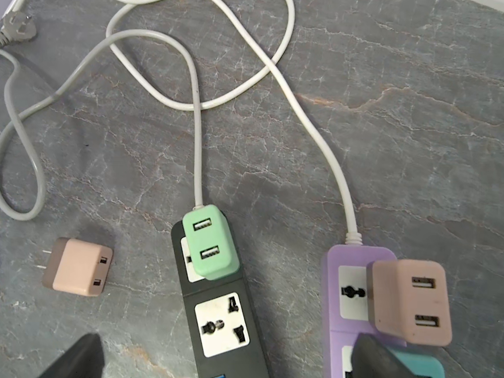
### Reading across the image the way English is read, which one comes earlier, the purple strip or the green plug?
The green plug

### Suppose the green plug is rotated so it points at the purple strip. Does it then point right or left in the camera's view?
Right

